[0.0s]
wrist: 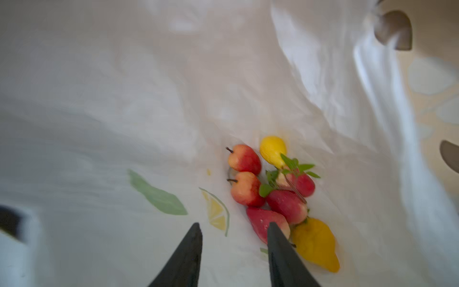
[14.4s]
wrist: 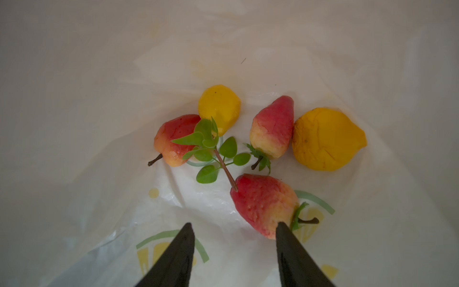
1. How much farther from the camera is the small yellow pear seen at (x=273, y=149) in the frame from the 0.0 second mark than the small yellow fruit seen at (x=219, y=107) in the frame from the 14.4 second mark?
12.2 centimetres.
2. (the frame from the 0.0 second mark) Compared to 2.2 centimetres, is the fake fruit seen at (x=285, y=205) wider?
Yes.
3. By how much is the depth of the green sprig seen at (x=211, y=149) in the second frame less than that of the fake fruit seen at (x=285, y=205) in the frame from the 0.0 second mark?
7.3 centimetres.
